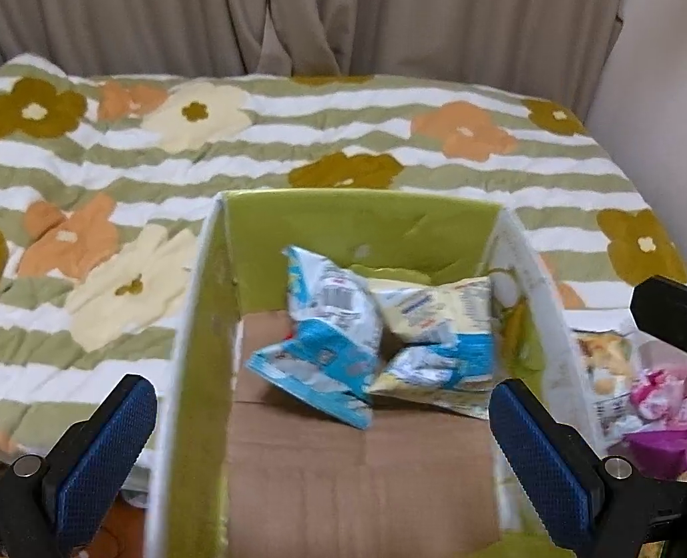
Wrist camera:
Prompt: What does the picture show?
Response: A gripper is held over an open box with snack-like packets inside, in front of a striped, floral bed cover.

Prompt: Depth reading at the green-lined cardboard box located at column 198, row 365 in centimeters?
Response: 24.2 cm.

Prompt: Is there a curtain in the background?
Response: Yes, a grey-brown curtain hangs at the back.

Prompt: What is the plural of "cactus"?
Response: The plural of "cactus" is "cacti" or "cactuses".

Prompt: How far off is the surface at column 583, row 277 from the flowered quilt located at column 138, row 205 in centimeters?
Response: 88.1 cm.

